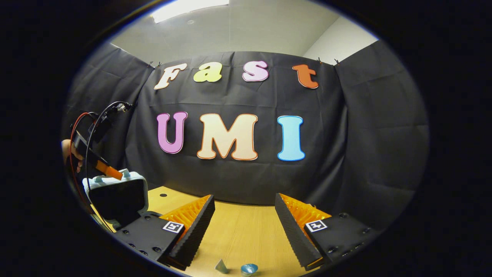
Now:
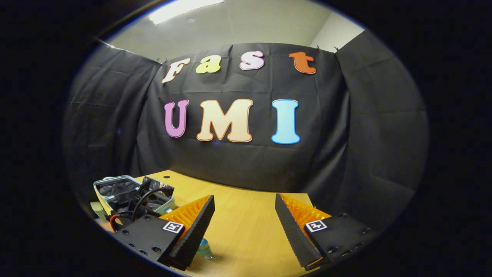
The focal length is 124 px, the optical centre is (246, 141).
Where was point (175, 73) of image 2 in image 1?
[169, 79]
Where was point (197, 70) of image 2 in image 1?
[195, 77]
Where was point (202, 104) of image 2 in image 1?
[202, 117]
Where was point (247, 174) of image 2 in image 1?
[252, 192]
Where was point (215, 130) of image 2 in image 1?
[218, 147]
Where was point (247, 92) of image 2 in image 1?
[251, 106]
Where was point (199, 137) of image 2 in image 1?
[199, 154]
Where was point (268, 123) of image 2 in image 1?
[274, 140]
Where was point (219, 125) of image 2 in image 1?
[222, 142]
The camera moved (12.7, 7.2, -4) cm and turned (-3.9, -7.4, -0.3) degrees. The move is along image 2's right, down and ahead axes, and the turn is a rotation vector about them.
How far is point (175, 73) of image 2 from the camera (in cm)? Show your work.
In image 1: (169, 79)
Lens distortion: too large to triangulate
Estimated depth ≈ 91.9 cm
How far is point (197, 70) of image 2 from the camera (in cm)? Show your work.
In image 1: (195, 77)
Lens distortion: too large to triangulate
Estimated depth ≈ 87.1 cm
